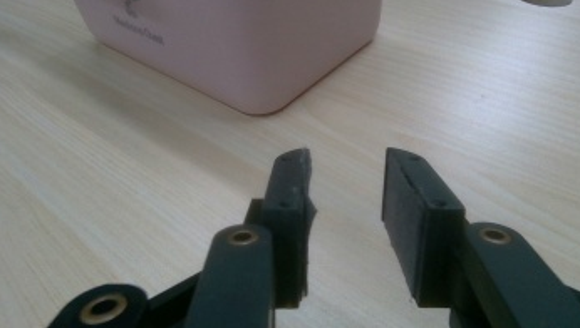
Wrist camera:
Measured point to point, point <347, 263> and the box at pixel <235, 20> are 131 mm apart.
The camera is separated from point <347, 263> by 152 mm.
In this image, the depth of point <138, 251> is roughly 168 mm.
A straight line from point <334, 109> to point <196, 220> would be 107 mm long.
